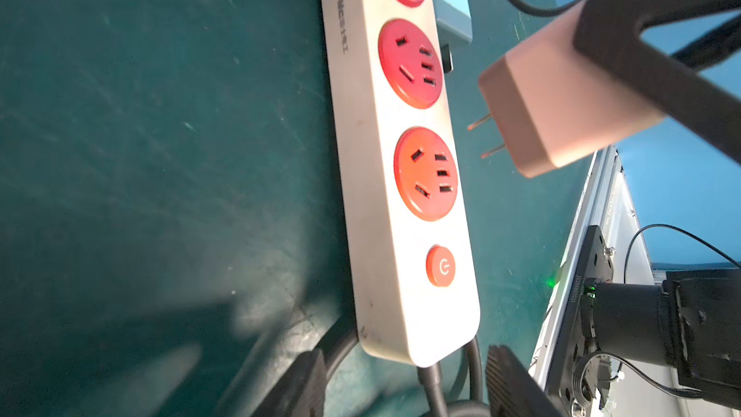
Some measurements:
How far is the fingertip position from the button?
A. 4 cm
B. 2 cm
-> A.
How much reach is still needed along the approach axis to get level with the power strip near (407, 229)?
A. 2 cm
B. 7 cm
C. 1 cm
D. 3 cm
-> D.
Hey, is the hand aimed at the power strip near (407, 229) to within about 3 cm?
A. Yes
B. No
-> A.
